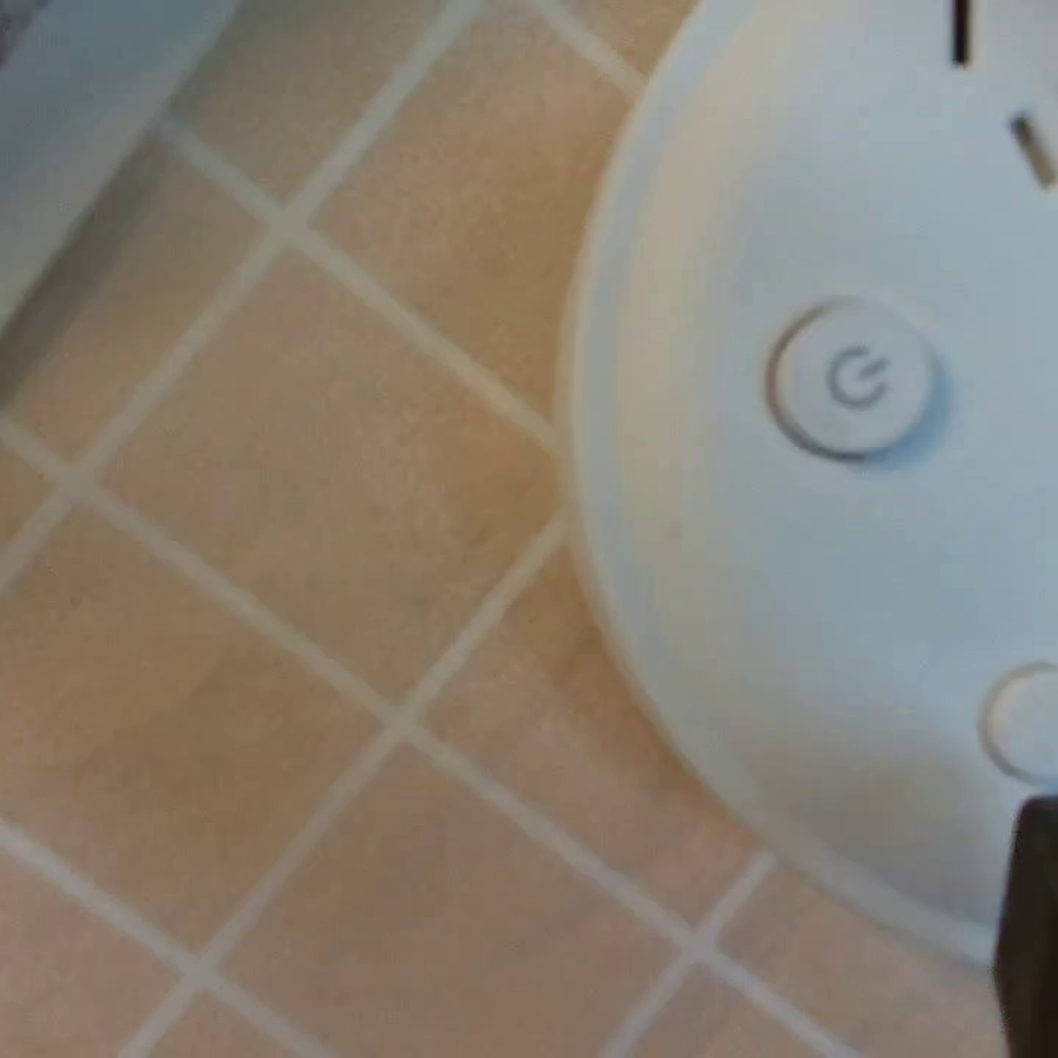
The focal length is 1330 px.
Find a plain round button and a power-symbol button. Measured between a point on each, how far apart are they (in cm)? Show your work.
Plain round button: at (1048, 720), depth ≈ 13.4 cm
Power-symbol button: at (855, 381), depth ≈ 12.8 cm
Offset in the image plane ≈ 3.9 cm
Depth offset = 13.4 - 12.8 = 0.6 cm
Straight-line distance = √(offset in the image plane² + depth offset²) = √(3.9² + 0.6²) = 3.9 cm
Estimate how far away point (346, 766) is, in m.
0.16
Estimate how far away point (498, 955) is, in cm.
16.4
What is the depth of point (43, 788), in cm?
15.6
